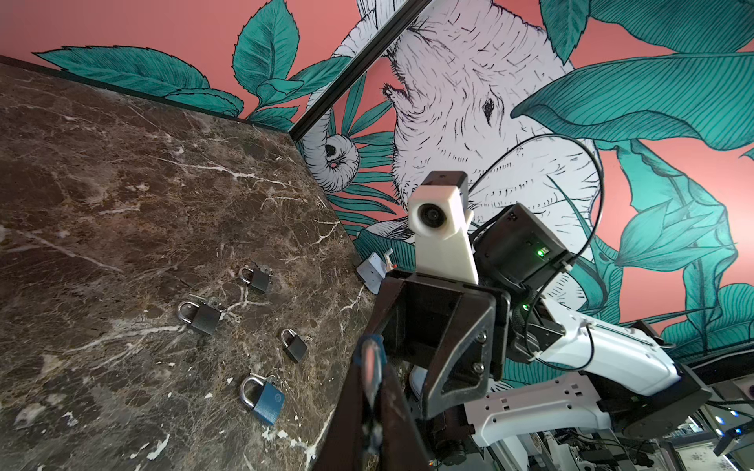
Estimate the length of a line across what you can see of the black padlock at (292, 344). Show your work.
True span ≈ 5.2 cm
Endpoints: (281, 331), (303, 357)
Span in pixels = √((303 − 281)² + (357 − 331)²) = 34 px
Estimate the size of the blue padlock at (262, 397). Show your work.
True span ≈ 6.3 cm
Endpoints: (243, 380), (279, 413)
Span in pixels = √((279 − 243)² + (413 − 380)²) = 49 px
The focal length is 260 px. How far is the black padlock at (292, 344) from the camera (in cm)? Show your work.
Distance = focal length × true span / span in pixels = 260 × 5.2 / 34 = 39.8 cm
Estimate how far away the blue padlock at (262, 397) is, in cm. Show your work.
Distance = focal length × true span / span in pixels = 260 × 6.3 / 49 = 33.4 cm
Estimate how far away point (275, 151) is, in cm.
69.0
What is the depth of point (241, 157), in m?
0.574
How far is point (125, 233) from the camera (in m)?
0.329
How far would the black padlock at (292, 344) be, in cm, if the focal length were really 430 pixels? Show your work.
Distance = focal length × true span / span in pixels = 430 × 5.2 / 34 = 65.8 cm
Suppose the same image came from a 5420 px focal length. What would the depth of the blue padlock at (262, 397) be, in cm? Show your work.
Distance = focal length × true span / span in pixels = 5420 × 6.3 / 49 = 696.9 cm
